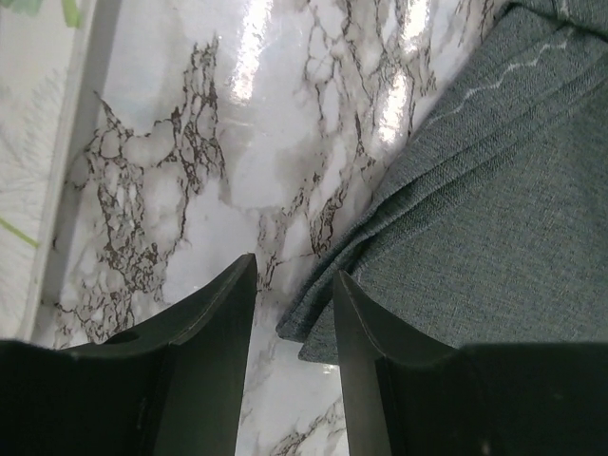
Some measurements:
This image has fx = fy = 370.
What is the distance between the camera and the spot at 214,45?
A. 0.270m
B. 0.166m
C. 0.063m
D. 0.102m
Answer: B
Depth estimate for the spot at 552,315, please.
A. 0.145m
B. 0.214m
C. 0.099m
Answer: B
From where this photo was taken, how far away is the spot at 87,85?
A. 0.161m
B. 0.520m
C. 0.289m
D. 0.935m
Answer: A
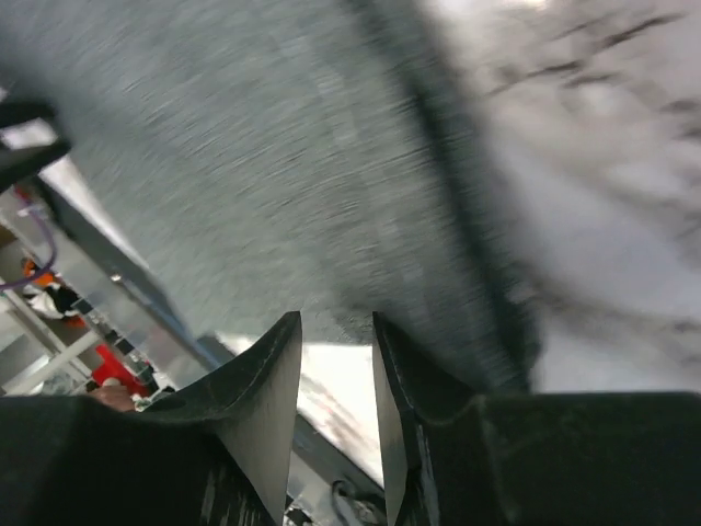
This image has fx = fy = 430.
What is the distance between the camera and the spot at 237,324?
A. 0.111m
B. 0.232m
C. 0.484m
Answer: B
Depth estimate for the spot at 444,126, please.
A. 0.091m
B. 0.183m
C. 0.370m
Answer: A
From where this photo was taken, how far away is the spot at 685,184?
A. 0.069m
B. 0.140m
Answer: A
